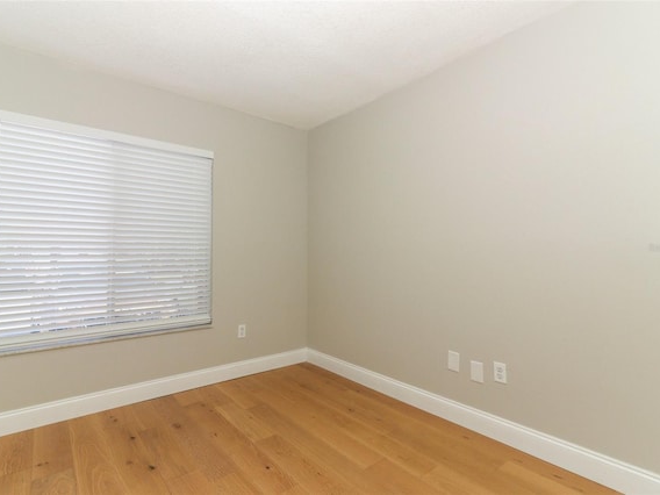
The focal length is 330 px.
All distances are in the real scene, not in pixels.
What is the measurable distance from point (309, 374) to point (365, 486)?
157 centimetres

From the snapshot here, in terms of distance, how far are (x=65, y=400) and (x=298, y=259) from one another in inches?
86.6

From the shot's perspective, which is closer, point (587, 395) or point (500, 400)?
point (587, 395)

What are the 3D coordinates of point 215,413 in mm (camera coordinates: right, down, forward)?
(-833, 1200, 2389)

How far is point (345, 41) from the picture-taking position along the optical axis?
2124mm

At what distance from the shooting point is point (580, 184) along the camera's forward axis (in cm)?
181

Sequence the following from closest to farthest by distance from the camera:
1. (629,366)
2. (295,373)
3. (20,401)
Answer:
(629,366)
(20,401)
(295,373)

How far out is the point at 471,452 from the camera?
1963mm

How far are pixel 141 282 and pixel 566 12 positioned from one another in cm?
328

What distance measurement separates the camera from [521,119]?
6.67ft

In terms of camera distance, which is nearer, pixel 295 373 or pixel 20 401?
pixel 20 401

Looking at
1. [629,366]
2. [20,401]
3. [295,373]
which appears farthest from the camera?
[295,373]

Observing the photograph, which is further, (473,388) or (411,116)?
(411,116)

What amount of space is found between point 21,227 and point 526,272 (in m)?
3.19

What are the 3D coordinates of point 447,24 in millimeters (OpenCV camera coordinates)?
(688, -1305, 1985)

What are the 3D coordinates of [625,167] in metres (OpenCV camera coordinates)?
(1.43, -0.39, 1.68)

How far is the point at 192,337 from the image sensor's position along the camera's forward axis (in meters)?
2.85

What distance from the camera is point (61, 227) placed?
2.26 meters

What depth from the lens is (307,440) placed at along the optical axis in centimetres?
205

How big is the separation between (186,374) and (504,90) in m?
3.16

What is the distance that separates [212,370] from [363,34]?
2.84m

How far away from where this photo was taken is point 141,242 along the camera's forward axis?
8.55ft

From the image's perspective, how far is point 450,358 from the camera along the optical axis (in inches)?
93.2
